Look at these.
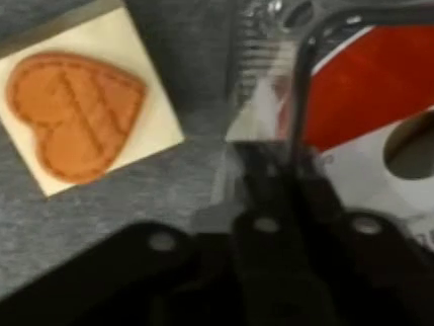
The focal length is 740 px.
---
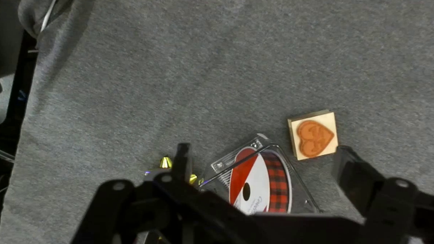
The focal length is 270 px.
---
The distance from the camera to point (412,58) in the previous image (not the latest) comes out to 0.167 metres.
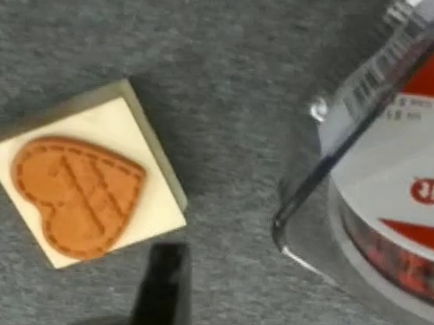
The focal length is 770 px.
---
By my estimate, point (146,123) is 0.262 metres from the camera.
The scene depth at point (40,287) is 0.303 metres.
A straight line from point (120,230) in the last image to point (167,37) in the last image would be 0.067 metres long.
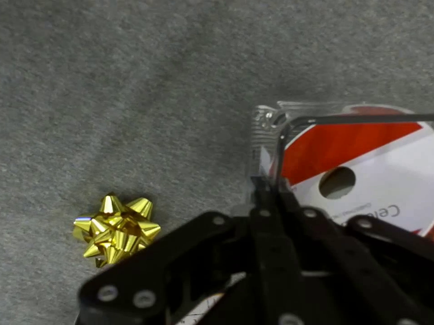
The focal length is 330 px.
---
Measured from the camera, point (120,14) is 0.227 metres away.
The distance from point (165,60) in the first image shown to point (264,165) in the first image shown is 0.102 metres.
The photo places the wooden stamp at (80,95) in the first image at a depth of 0.227 metres.
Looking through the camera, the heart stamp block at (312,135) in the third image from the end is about 0.323 metres away.
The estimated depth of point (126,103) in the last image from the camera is 0.248 metres.
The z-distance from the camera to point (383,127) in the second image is 0.344 metres.
